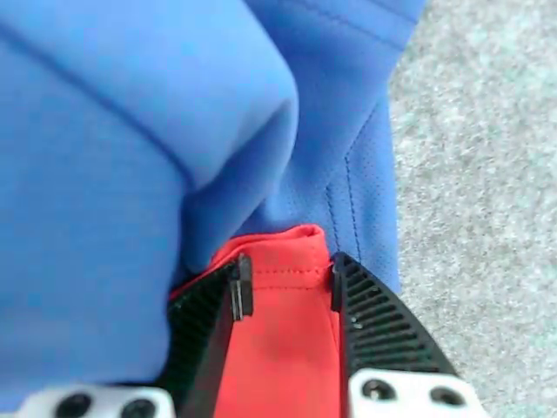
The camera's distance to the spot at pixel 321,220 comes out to 12.4 cm.
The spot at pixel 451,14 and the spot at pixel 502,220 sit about 6.8 cm from each other.
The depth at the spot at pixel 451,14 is 10.6 cm.
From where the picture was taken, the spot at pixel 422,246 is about 13.2 cm away.
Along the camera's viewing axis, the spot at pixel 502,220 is 13.1 cm out.
